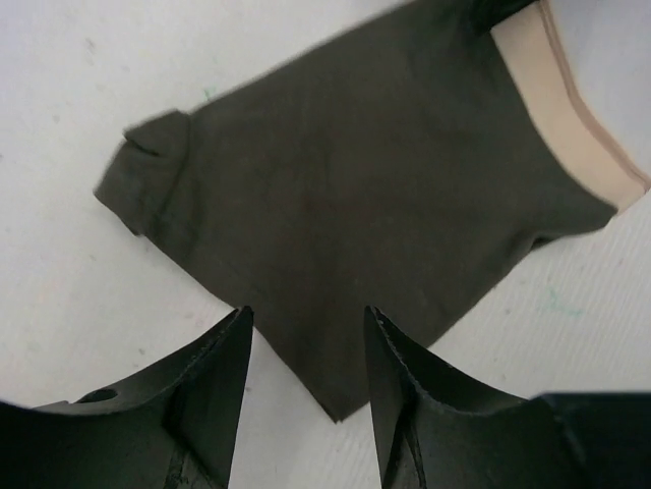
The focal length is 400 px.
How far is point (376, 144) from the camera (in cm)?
21.4
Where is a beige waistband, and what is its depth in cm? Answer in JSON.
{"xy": [584, 148], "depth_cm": 22.8}
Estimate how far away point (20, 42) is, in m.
0.209
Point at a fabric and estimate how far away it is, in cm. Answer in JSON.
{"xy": [385, 172], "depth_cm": 21.3}
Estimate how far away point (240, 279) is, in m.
0.210
